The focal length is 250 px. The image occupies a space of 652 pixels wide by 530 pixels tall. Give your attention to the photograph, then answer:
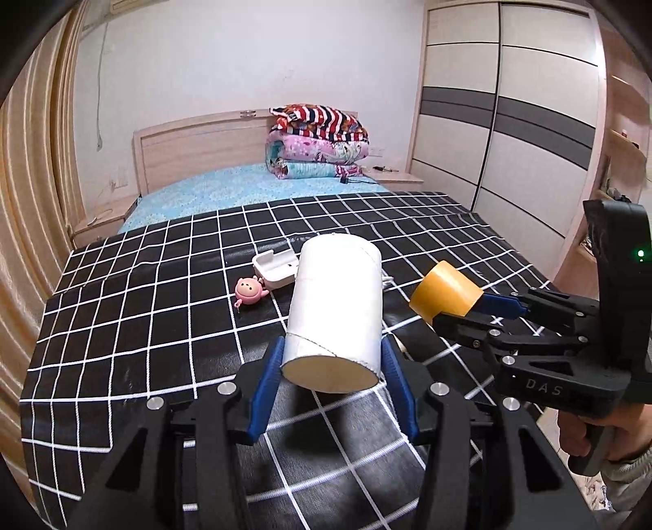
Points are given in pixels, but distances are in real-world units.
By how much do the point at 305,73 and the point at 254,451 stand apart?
2103 millimetres

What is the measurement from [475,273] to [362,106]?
2.01 meters

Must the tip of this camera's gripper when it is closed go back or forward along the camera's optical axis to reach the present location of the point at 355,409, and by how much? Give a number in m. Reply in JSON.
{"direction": "forward", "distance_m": 0.047}

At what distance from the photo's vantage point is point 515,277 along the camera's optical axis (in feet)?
1.12

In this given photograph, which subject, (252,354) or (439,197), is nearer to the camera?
(252,354)

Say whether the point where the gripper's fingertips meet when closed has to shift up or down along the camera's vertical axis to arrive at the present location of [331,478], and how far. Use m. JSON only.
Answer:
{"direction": "down", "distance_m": 0.104}

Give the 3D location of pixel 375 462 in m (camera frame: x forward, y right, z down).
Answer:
(0.143, 0.031, 0.133)

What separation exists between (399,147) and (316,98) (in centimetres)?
94.5

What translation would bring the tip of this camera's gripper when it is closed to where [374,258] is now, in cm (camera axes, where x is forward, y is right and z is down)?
(2.5, 2.6, -4.7)

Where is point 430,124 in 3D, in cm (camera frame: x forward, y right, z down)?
(183.9, 89.5, -141.1)

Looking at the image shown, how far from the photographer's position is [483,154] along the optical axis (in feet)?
4.86

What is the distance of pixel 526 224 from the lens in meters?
1.31

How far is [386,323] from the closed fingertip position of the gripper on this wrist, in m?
0.13

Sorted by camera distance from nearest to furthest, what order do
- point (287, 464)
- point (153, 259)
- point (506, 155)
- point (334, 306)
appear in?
point (334, 306) < point (287, 464) < point (153, 259) < point (506, 155)

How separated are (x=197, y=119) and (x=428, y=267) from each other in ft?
6.06

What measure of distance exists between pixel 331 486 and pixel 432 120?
2.48m

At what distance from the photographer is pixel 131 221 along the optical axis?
1.01m

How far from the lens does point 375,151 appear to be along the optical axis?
2.05 meters

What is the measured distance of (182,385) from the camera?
17.1 centimetres

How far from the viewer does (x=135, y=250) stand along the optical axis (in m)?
0.31

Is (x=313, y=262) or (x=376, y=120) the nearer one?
(x=313, y=262)

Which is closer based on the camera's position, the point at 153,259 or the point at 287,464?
the point at 287,464

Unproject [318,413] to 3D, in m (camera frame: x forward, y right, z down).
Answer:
(0.173, -0.011, 0.104)

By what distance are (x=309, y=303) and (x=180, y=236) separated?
1.097 feet

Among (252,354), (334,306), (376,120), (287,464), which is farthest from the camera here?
(376,120)

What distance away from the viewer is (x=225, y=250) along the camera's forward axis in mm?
327

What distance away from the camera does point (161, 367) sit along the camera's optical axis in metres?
0.18
